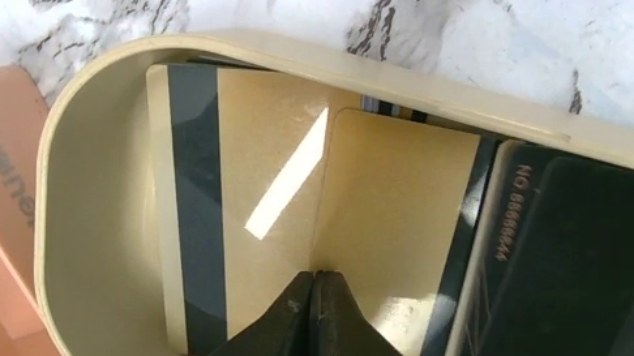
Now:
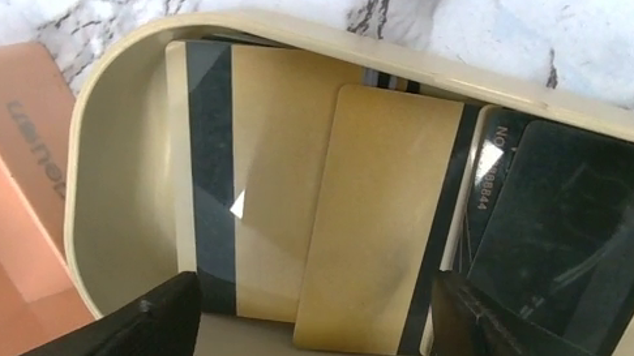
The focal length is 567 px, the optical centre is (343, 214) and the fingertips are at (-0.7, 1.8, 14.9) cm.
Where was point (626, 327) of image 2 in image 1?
out of view
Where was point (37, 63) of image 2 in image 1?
[16, 88]
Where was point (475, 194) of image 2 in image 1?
[493, 240]
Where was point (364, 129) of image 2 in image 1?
[365, 161]
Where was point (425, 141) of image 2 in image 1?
[436, 175]
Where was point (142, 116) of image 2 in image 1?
[123, 146]
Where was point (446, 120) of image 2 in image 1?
[460, 153]
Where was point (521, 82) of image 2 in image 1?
[540, 108]
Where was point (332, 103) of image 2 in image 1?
[328, 132]
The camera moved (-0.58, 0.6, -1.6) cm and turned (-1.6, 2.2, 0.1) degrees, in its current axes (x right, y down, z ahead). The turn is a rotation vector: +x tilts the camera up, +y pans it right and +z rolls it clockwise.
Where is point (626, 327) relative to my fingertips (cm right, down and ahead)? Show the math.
In image 1: out of view, so can't triangulate
Depth ≈ 17.0 cm
Right of the camera = (x - centre x) × depth / focal length = (626 - 343) × 17.0 / 567 = 8.5 cm
Down from the camera = (y - centre y) × depth / focal length = (327 - 214) × 17.0 / 567 = 3.4 cm
Offset = (right, down, depth) - fingertips = (8.5, 3.4, 17.0) - (-0.7, 1.8, 14.9) = (9.2, 1.6, 2.1) cm
Would the fingertips close on that exact spot? no
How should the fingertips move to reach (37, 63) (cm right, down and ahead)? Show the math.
In image 1: (16, 88)
Lens distortion: small
Without the rotation = (16, 88) rotated by (1.6, -2.2, -0.1) degrees = (-16, 69)
Disparity in x = -16 - 37 = -53 px
Pixels from centre = -16 - 343 = -359 px
Depth = (focal length × move right - pixels from centre × move ahead) / disparity = (567 × (-0.58) - (-359) × (-1.6)) / (-53) = (-328.86 - 574.4) / (-53) = -903.26 / (-53) = 17.0 cm
Right of the camera = (x - centre x) × depth / focal length = (37 - 343) × 17.0 / 567 = -9.2 cm
Down from the camera = (y - centre y) × depth / focal length = (63 - 214) × 17.0 / 567 = -4.5 cm
Offset = (right, down, depth) - fingertips = (-9.2, -4.5, 17.0) - (-0.7, 1.8, 14.9) = (-8.5, -6.3, 2.1) cm
Would the fingertips close on that exact spot? no
